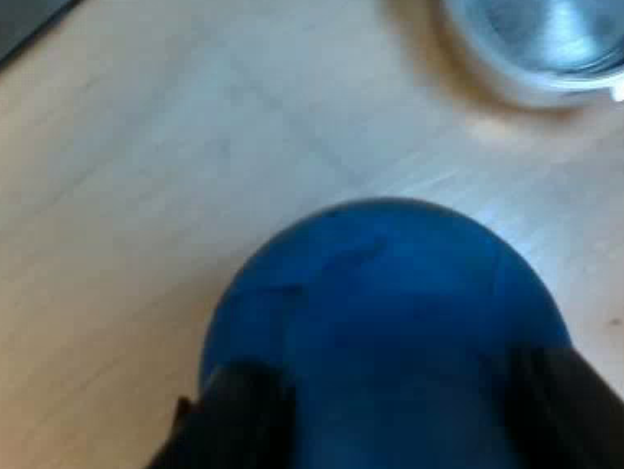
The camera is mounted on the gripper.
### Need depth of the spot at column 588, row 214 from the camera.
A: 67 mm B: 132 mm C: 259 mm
C

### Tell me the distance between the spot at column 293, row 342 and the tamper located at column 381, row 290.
13 mm

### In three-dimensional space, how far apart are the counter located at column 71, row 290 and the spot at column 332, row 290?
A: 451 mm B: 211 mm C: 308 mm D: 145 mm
D

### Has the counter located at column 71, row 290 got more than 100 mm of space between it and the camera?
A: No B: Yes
B

